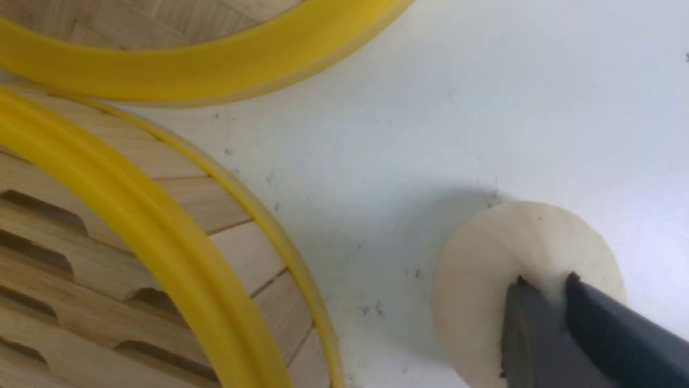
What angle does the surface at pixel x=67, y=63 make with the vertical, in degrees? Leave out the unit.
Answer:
79
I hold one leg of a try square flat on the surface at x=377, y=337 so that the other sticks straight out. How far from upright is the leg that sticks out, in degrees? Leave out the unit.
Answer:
0
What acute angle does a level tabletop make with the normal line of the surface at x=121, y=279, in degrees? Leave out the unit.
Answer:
87
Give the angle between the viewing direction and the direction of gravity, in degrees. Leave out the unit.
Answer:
9
